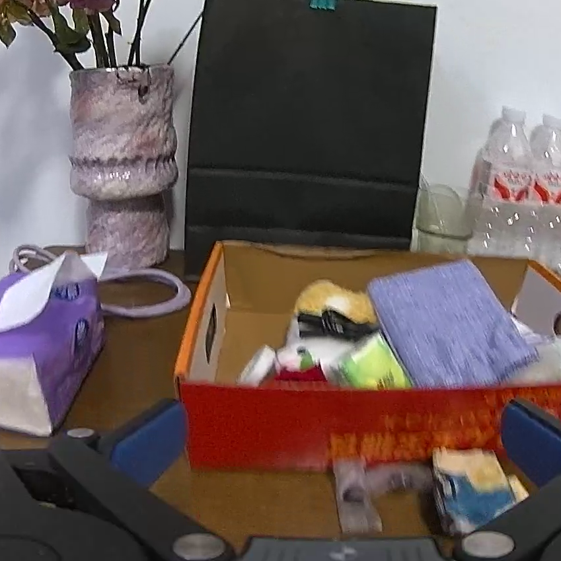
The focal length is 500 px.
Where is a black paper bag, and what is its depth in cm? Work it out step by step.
Location: (308, 122)
Opposite edges: (189, 130), (422, 151)
Size in the image = sqrt((422 - 189)**2 + (151 - 130)**2) = 234 px
True size ~ 25.0 cm
Distance = focal length * true size / size in the image = 500 * 25.0 / 234 = 53.4 cm
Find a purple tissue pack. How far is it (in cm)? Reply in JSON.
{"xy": [17, 347], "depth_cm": 26.5}
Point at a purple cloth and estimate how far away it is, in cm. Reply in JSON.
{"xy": [447, 327], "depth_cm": 36.9}
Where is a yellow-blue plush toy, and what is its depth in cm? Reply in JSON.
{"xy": [470, 482], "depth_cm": 27.4}
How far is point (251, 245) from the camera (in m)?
0.465
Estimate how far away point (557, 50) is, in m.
0.588
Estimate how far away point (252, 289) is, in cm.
48.3
